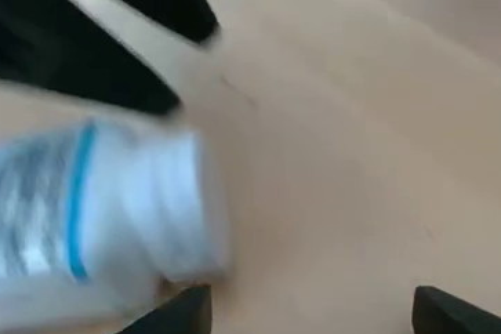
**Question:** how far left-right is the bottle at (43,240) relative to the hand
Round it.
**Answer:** 6 cm to the left, roughly.

